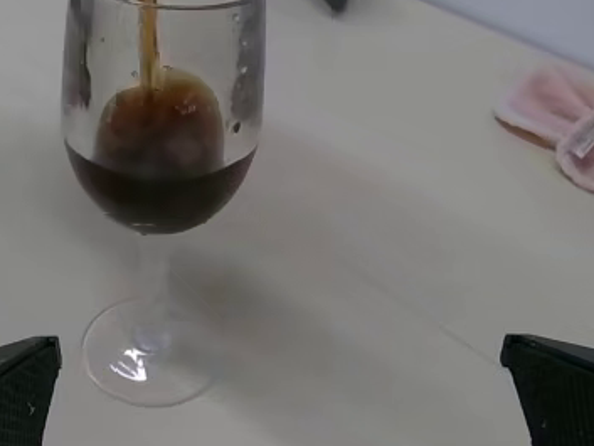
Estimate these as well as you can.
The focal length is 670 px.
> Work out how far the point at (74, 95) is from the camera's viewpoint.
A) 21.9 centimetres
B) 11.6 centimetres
A)
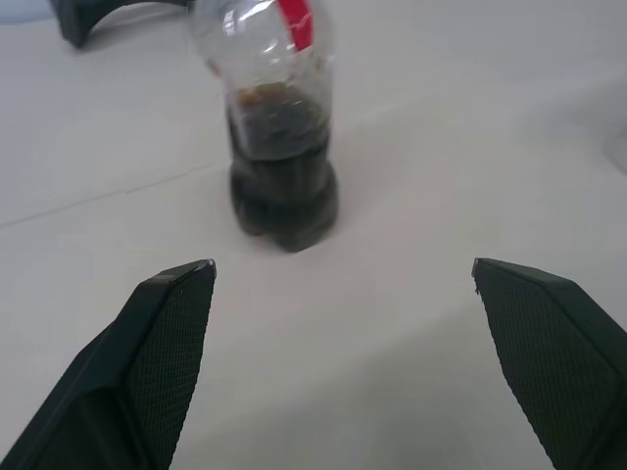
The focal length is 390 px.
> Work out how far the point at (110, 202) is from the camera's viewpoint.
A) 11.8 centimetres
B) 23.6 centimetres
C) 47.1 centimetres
B)
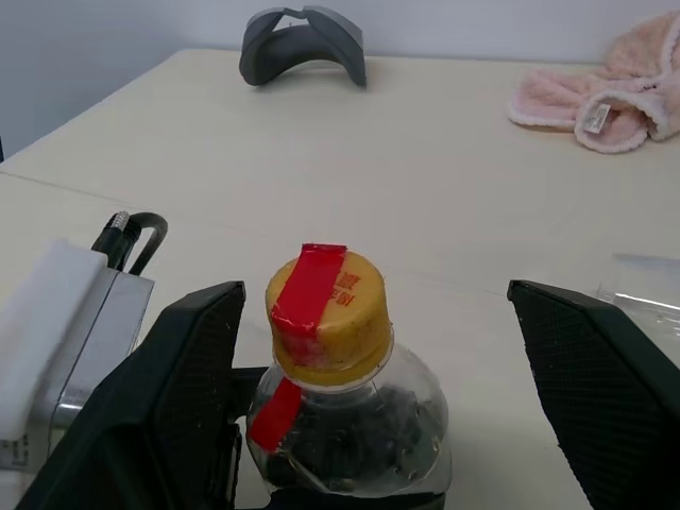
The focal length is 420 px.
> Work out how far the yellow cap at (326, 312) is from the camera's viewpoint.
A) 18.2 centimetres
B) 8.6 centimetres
B)
